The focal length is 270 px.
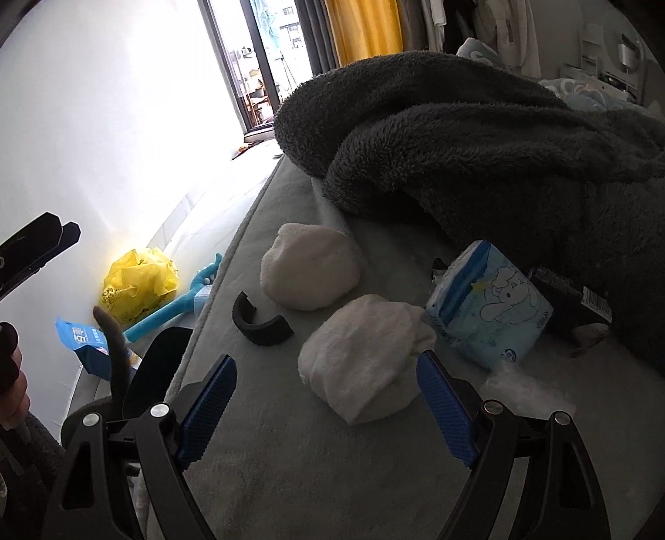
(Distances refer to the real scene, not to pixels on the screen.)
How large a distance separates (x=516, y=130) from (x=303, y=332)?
0.722ft

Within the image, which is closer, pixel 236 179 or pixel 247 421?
pixel 247 421

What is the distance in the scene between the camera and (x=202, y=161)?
1.494m

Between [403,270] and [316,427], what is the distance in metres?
0.136

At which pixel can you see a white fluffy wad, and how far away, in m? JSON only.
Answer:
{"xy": [362, 358], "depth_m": 0.123}

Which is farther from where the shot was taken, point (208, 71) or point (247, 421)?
point (208, 71)

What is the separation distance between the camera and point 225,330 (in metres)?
0.195

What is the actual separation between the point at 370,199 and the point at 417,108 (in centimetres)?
8.7

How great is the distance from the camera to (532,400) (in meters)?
0.097

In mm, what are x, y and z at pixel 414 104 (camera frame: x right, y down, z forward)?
(69, -139, 186)

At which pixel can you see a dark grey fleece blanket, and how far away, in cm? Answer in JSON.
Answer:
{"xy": [479, 141], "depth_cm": 14.3}

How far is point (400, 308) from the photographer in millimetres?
139

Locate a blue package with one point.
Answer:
[83,341]

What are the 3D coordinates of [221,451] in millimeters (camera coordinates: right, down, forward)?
(-67, 109, 124)

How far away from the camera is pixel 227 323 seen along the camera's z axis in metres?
0.201

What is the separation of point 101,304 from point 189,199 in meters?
0.827

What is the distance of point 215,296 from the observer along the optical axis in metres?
0.236

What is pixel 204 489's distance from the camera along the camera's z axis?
106 mm

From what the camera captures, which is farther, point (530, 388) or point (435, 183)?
point (435, 183)

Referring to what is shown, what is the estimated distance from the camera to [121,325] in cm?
80.4
